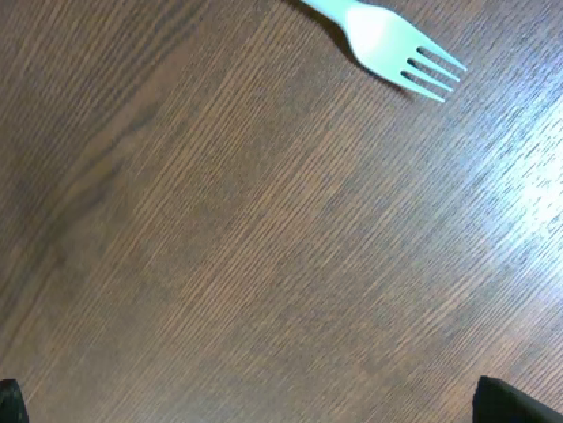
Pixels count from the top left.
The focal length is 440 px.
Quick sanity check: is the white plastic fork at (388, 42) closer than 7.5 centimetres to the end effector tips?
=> no
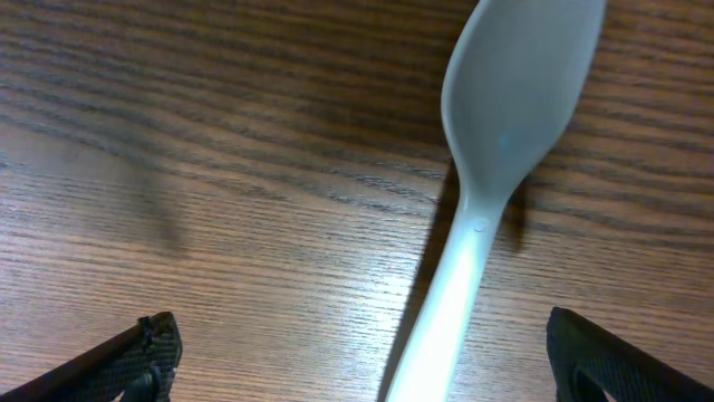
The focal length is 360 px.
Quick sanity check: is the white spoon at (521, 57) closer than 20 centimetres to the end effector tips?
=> yes
